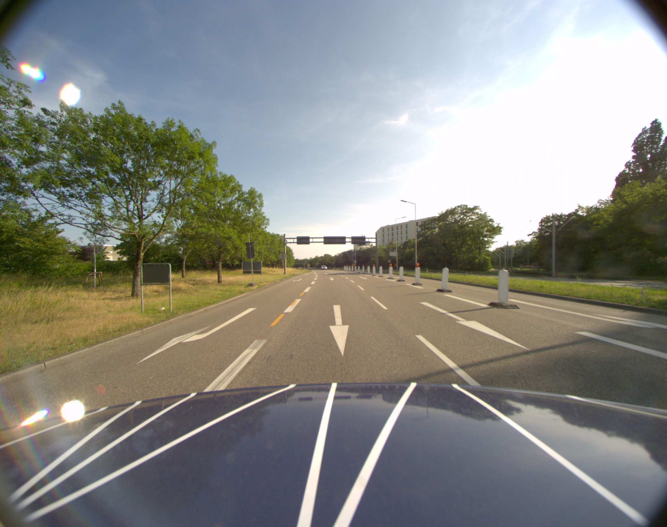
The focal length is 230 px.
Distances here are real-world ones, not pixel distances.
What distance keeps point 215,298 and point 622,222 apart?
4258 cm

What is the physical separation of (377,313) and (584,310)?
6.27 meters

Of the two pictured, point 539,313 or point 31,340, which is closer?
point 31,340

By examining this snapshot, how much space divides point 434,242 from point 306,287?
3433 cm

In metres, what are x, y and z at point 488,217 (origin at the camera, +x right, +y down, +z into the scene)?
(25.83, -8.07, 39.27)

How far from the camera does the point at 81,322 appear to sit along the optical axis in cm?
735

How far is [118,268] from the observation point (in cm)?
3074

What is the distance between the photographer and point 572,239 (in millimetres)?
34474

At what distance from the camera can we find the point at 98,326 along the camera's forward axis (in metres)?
6.30

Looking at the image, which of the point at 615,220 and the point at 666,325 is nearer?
the point at 666,325

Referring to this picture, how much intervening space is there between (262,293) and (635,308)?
1561cm

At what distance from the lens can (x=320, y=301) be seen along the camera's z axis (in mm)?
10703

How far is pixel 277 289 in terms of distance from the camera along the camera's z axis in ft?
54.9

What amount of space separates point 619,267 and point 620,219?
13347 millimetres

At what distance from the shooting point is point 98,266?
28.2 meters

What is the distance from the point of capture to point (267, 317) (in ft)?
25.8

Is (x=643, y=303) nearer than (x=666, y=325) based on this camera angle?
No

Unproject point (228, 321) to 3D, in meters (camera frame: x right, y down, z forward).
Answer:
(-3.40, 1.77, 7.52)

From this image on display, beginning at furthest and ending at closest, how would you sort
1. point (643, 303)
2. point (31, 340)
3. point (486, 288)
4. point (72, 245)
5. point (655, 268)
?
point (72, 245), point (655, 268), point (486, 288), point (643, 303), point (31, 340)

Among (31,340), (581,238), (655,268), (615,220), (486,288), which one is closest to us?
(31,340)

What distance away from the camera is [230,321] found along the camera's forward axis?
751 cm

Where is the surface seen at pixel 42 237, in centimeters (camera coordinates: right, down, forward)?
(-2709, -263, 2172)

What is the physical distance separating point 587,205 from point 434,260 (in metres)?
26.4
